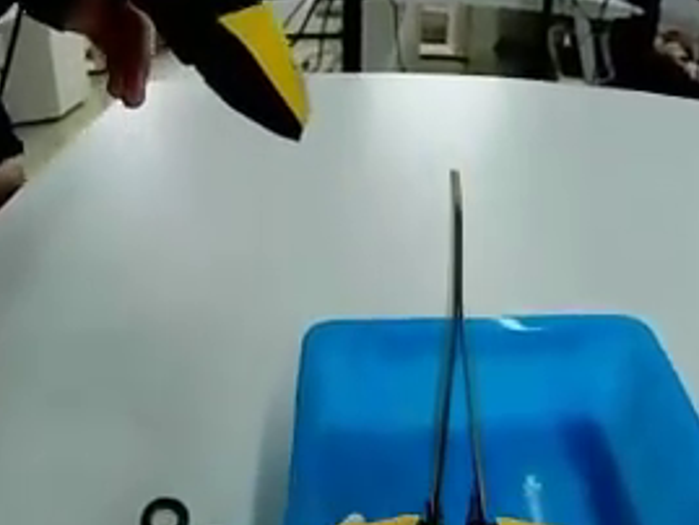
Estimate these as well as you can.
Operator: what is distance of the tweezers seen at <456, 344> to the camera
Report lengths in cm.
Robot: Somewhere near 18.2 centimetres.
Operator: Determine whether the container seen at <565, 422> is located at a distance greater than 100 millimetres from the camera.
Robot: Yes.
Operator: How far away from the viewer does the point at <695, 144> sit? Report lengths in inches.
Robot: It's about 19.0 inches away.
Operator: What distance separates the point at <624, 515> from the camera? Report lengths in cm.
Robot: Around 16.0 centimetres.
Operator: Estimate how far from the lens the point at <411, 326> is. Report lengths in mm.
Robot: About 182 millimetres from the camera.
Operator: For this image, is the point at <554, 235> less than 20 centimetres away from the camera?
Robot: No.
